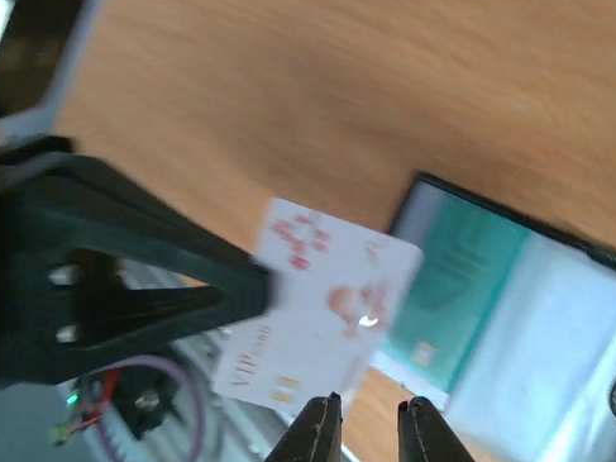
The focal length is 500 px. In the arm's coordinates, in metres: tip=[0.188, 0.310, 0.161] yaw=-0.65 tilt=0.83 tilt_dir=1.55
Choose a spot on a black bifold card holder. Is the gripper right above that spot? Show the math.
Black bifold card holder: at (505, 287)
Going straight down, the gripper lands at: (547, 378)
Offset right in the picture: about -0.015 m
Offset up in the picture: about 0.039 m
Picture right, in the arm's axes = (cos(yaw), sin(yaw)) = (cos(-0.65), sin(-0.65)) = (0.796, -0.605)
Picture up, in the arm's axes = (-sin(yaw), cos(yaw)) = (0.605, 0.796)
Move = offset right * picture right + offset up * picture up = -0.015 * (0.796, -0.605) + 0.039 * (0.605, 0.796) = (0.012, 0.040) m
Goal = tip + move = (0.188, 0.310) + (0.012, 0.040) = (0.200, 0.350) m
Length of the move = sqrt(0.012^2 + 0.040^2) = 0.042 m
Lined up (within 0.02 m)? 0.042 >= 0.02, so no
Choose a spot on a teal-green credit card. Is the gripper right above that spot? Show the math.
Teal-green credit card: at (468, 243)
Going straight down, the gripper lands at: (547, 378)
Offset right in the picture: about -0.030 m
Offset up in the picture: about 0.060 m
Picture right, in the arm's axes = (cos(yaw), sin(yaw)) = (cos(-0.65), sin(-0.65)) = (0.796, -0.605)
Picture up, in the arm's axes = (-sin(yaw), cos(yaw)) = (0.605, 0.796)
Move = offset right * picture right + offset up * picture up = -0.030 * (0.796, -0.605) + 0.060 * (0.605, 0.796) = (0.012, 0.066) m
Goal = tip + move = (0.188, 0.310) + (0.012, 0.066) = (0.200, 0.376) m
Length of the move = sqrt(0.012^2 + 0.066^2) = 0.067 m
Lined up (within 0.02 m)? 0.067 >= 0.02, so no
